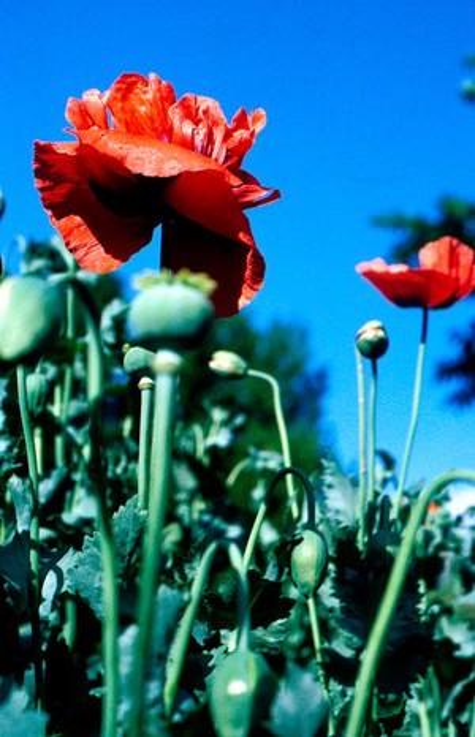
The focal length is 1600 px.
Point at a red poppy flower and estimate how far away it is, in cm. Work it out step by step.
Location: (155, 182)
Opposite edges: (38, 141), (263, 261)
Apparent size = sqrt((263 - 38)^2 + (261 - 141)^2) = 255 px
Physical size ≈ 12.5 cm
Depth = focal length * physical size / apparent size = 1600 * 12.5 / 255 = 78.4 cm
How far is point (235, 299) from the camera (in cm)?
78.4
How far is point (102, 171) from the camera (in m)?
0.775
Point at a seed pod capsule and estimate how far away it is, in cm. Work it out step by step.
Location: (309, 562)
Opposite edges: (306, 597), (312, 530)
Apparent size = sqrt((312 - 306)^2 + (597 - 530)^2) = 67 px
Physical size ≈ 2.9 cm
Depth = focal length * physical size / apparent size = 1600 * 2.9 / 67 = 69.3 cm
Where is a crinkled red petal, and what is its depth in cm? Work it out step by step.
Location: (151, 155)
Opposite edges: (78, 136), (239, 181)
Apparent size = sqrt((239 - 78)^2 + (181 - 136)^2) = 167 px
Physical size ≈ 7.8 cm
Depth = focal length * physical size / apparent size = 1600 * 7.8 / 167 = 74.7 cm
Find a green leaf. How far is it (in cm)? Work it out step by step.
Location: (92, 555)
Opposite edges: (79, 595), (136, 500)
Apparent size = sqrt((136 - 79)^2 + (595 - 500)^2) = 111 px
Physical size ≈ 5.1 cm
Depth = focal length * physical size / apparent size = 1600 * 5.1 / 111 = 73.5 cm
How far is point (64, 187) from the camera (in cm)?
78.7
